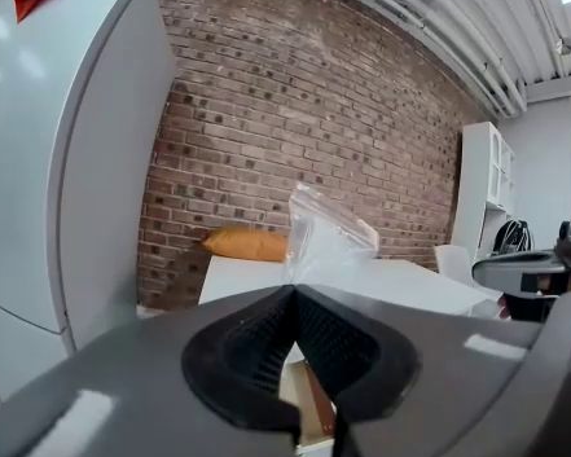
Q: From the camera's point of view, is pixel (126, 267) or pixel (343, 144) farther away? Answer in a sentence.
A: From the camera's viewpoint, the farther of pixel (343, 144) and pixel (126, 267) is pixel (343, 144).
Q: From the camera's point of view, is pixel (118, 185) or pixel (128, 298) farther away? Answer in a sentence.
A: From the camera's viewpoint, the farther of pixel (128, 298) and pixel (118, 185) is pixel (128, 298).
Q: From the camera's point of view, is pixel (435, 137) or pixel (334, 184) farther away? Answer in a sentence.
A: From the camera's viewpoint, the farther of pixel (334, 184) and pixel (435, 137) is pixel (435, 137).
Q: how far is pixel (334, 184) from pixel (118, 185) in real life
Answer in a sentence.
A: The actual distance between pixel (118, 185) and pixel (334, 184) is close to 943 millimeters.
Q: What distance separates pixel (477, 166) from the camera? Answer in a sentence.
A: In camera coordinates, pixel (477, 166) has a depth of 1150 millimeters.
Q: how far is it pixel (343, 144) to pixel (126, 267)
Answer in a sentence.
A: The 3D distance between pixel (343, 144) and pixel (126, 267) comes to 1167 millimeters.
